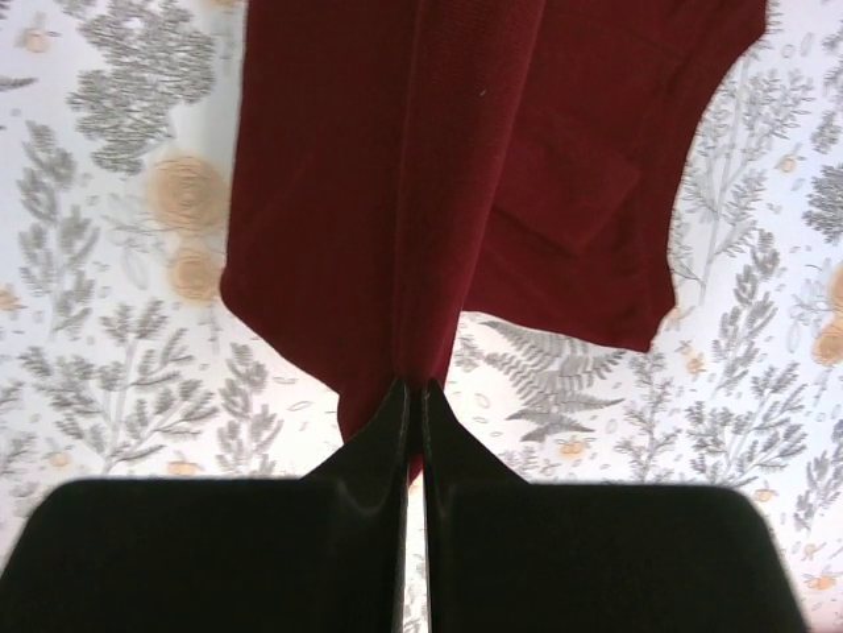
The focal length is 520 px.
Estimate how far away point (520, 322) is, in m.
0.302
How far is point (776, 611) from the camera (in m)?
0.029
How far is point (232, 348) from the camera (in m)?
0.292
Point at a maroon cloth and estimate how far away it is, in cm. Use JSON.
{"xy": [445, 157], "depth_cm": 13.7}
